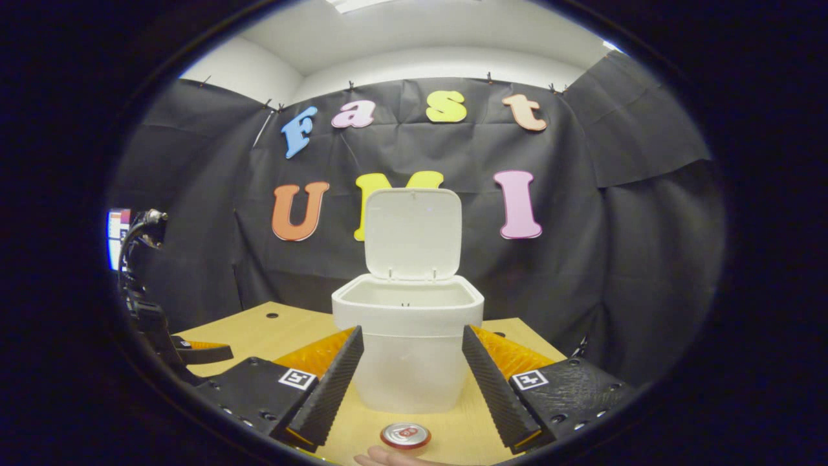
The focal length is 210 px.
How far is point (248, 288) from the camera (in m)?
0.805
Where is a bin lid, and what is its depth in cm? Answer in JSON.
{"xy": [412, 214], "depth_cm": 39.9}
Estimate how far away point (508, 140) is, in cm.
72.7
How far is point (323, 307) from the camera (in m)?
0.787
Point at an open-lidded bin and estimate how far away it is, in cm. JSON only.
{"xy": [412, 325], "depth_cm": 22.8}
